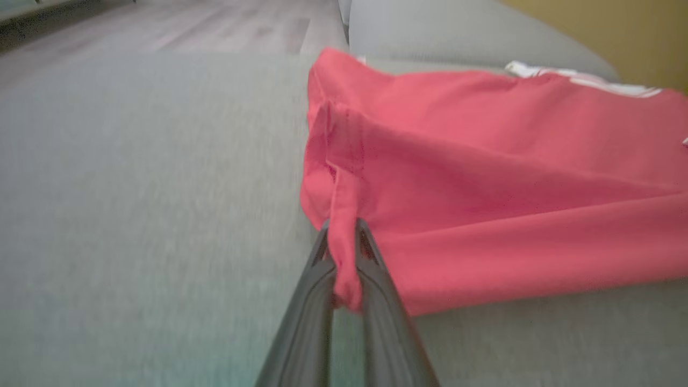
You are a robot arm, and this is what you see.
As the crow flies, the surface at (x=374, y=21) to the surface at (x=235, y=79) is 57.5 cm.
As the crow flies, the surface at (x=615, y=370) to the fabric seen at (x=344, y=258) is 12.3 cm.
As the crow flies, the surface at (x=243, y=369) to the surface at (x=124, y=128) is 18.7 cm.
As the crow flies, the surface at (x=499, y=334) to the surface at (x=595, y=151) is 15.1 cm.
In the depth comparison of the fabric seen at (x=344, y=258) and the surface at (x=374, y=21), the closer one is the fabric seen at (x=344, y=258).
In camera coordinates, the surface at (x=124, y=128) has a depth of 18.1 cm.
